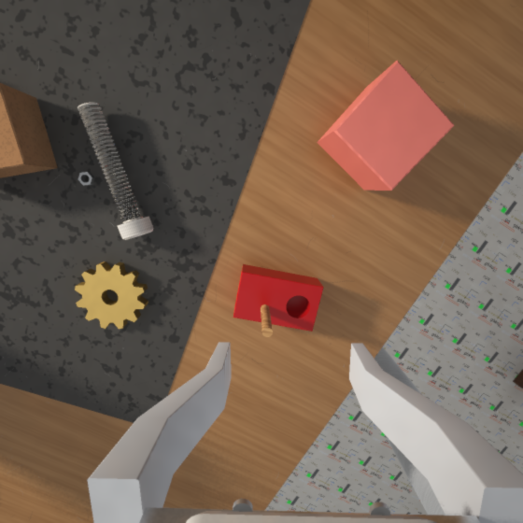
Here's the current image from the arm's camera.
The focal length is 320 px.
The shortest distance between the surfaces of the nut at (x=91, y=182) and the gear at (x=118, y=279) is 6cm.
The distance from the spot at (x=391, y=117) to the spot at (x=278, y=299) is 15cm.
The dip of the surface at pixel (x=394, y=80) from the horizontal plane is 0 deg.
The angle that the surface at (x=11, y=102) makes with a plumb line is 0 deg.
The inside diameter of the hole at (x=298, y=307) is 2cm.
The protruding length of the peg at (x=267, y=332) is 4cm.
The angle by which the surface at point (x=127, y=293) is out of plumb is 90 deg.
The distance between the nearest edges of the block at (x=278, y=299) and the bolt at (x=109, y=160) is 8cm.
